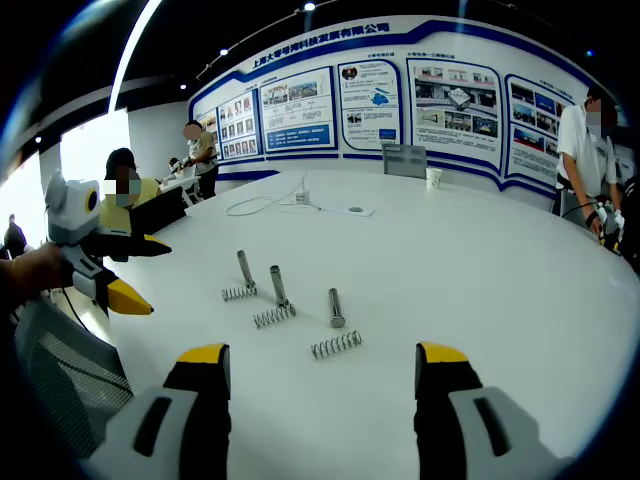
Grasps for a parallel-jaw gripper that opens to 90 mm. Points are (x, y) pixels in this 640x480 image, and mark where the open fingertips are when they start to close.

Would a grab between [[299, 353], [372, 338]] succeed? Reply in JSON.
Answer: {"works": true}

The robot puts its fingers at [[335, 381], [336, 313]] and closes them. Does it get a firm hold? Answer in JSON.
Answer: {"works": false, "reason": "slips"}

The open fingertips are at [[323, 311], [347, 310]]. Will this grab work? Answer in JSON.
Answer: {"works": true}

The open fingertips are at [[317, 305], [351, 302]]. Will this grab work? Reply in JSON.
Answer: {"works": true}

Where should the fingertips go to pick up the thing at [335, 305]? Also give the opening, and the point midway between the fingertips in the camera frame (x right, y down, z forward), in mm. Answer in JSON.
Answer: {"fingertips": [[322, 308], [347, 306]], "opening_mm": 31, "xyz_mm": [14, 74, 251]}

